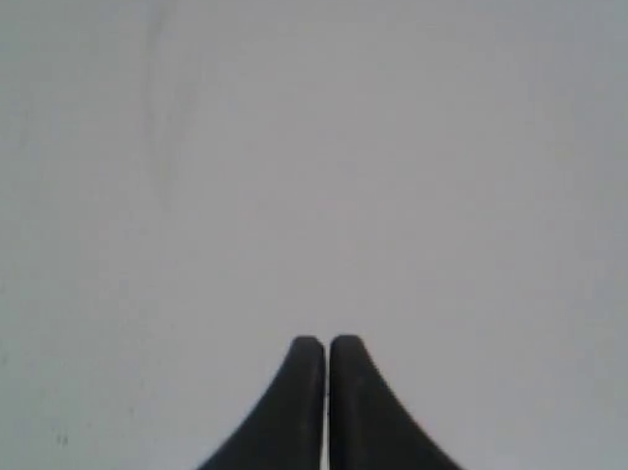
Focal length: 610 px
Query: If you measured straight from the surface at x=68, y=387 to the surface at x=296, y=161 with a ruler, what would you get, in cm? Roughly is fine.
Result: 38 cm.
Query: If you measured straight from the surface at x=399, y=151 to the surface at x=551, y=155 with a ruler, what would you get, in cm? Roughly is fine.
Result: 16 cm.
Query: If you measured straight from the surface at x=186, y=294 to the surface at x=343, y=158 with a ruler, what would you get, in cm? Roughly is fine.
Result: 25 cm.
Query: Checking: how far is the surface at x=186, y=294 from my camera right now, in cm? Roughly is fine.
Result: 73 cm.
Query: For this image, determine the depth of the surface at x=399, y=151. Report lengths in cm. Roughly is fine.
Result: 69 cm.
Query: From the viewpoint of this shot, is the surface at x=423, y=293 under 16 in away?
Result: No.
